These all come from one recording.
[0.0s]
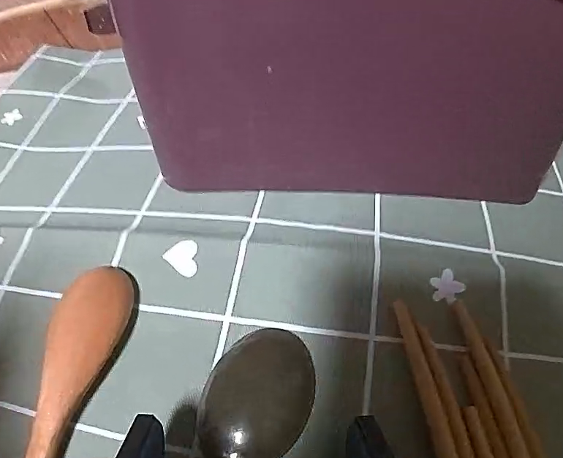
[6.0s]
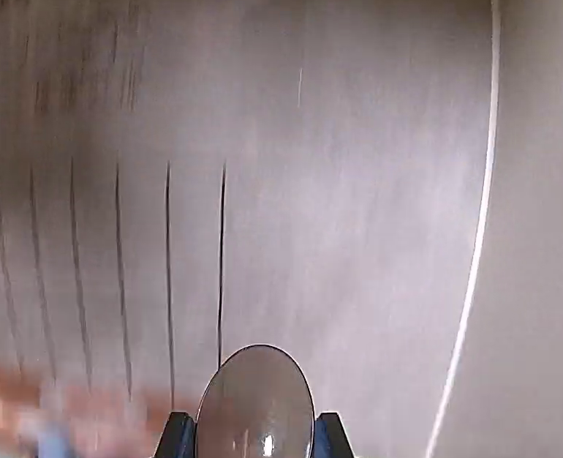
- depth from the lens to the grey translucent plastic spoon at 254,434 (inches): 4.7
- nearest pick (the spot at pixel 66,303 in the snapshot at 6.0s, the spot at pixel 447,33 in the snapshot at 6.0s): spot at pixel 447,33 in the snapshot at 6.0s
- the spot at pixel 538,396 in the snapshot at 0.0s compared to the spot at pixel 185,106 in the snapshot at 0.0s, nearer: spot at pixel 538,396 in the snapshot at 0.0s
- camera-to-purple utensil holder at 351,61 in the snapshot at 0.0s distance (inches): 5.8
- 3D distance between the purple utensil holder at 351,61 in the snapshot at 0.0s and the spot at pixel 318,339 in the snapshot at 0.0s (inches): 3.7
